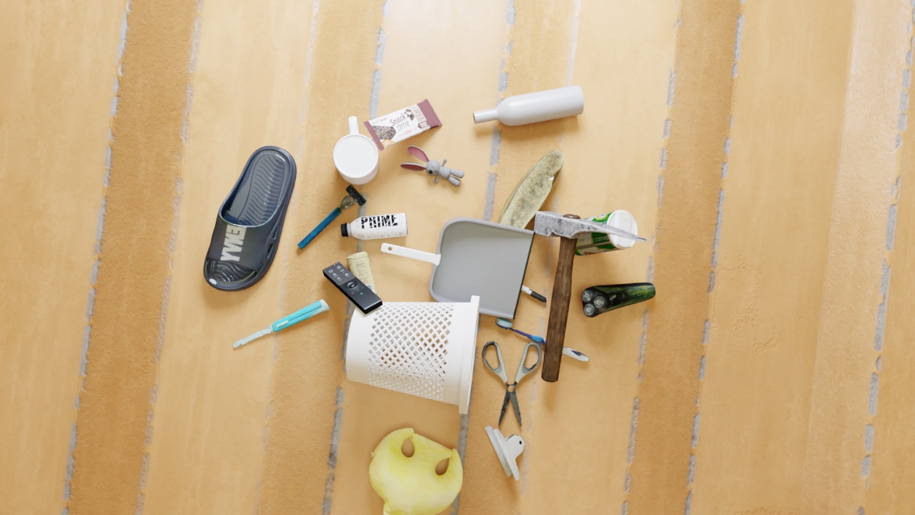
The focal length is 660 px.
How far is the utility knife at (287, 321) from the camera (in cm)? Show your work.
Edges: (233, 343), (327, 303)
Physical size across the view ≈ 18.0 cm
Size in pixels = √((327 − 233)² + (343 − 303)²) = 102 px
Distance from the camera = focal length × physical size ÷ size in pixels = 660 × 18.0 ÷ 102 = 116.5 cm
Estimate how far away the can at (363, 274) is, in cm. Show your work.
Edges: (364, 251), (373, 292)
Physical size across the view ≈ 7.3 cm
Size in pixels = √((373 − 364)² + (292 − 251)²) = 42 px
Distance from the camera = focal length × physical size ÷ size in pixels = 660 × 7.3 ÷ 42 = 114.7 cm
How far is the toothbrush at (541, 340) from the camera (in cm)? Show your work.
Edges: (496, 320), (589, 360)
Physical size across the view ≈ 18.3 cm
Size in pixels = √((589 − 496)² + (360 − 320)²) = 101 px
Distance from the camera = focal length × physical size ÷ size in pixels = 660 × 18.3 ÷ 101 = 119.6 cm
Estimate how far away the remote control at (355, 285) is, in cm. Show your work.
Edges: (330, 265), (375, 309)
Physical size across the view ≈ 10.7 cm
Size in pixels = √((375 − 330)² + (309 − 265)²) = 63 px
Distance from the camera = focal length × physical size ÷ size in pixels = 660 × 10.7 ÷ 63 = 112.1 cm
